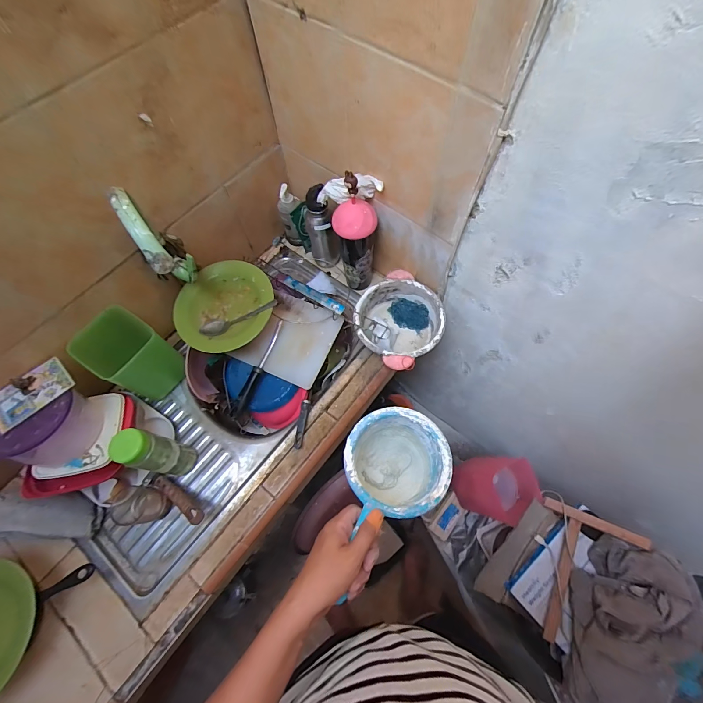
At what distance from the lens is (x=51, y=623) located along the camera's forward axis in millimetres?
696

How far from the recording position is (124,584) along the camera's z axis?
0.700m

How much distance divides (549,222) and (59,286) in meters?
0.872

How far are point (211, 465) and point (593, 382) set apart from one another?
2.834 ft

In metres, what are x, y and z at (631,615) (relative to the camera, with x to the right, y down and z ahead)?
(0.564, 0.533, 0.671)

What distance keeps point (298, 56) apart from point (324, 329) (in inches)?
19.60

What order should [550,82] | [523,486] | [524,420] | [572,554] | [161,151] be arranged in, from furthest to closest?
[524,420], [523,486], [572,554], [161,151], [550,82]

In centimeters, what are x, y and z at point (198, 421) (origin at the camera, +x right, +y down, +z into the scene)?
(-37.1, 17.0, 81.4)

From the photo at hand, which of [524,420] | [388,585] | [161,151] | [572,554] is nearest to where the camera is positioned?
[161,151]

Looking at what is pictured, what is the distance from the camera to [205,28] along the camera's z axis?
54.4 cm

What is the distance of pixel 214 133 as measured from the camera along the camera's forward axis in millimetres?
657

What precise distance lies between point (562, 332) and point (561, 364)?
4.87 inches

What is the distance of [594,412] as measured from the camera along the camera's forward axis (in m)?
0.800

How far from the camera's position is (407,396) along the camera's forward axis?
147.5cm

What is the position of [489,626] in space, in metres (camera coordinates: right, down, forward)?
(0.351, 0.701, 0.846)

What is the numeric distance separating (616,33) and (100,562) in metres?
1.157

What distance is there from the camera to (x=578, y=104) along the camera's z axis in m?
0.374

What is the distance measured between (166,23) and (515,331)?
792 millimetres

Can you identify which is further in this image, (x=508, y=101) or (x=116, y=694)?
(x=116, y=694)

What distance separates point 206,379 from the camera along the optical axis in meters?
0.831

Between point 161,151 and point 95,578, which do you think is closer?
point 161,151

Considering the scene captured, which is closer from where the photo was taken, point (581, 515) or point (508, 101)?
point (508, 101)

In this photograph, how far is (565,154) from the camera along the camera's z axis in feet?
1.369
